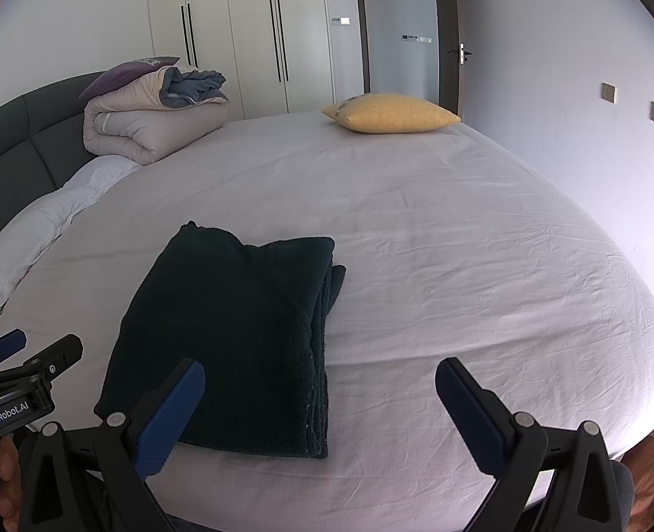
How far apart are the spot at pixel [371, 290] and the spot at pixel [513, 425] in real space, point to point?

Looks like 25.5 centimetres.

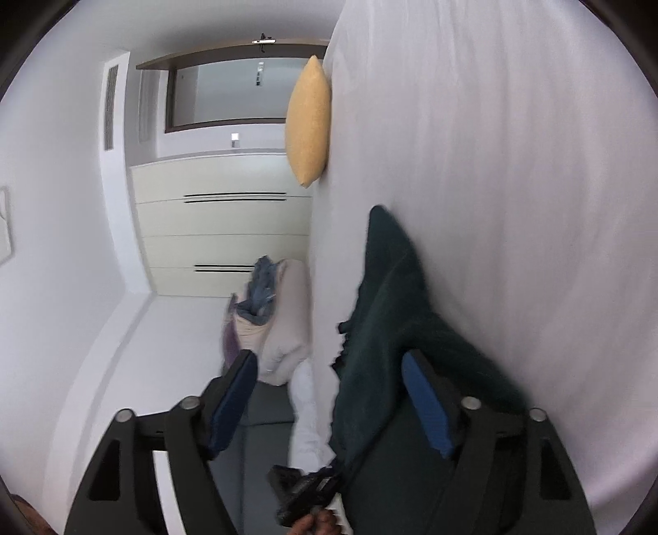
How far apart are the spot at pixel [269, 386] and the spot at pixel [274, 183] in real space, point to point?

Looks like 164.5 centimetres.

